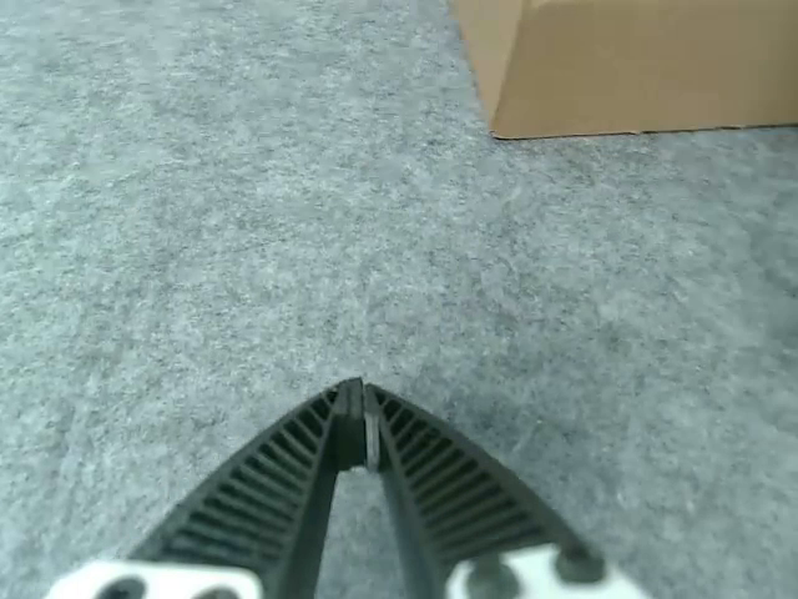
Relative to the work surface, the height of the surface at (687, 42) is 0.048 m.
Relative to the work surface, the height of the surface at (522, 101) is 0.021 m.
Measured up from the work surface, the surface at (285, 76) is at 0.000 m.
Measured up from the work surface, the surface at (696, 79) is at 0.030 m.
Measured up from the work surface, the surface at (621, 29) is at 0.054 m.
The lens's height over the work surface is 0.179 m.
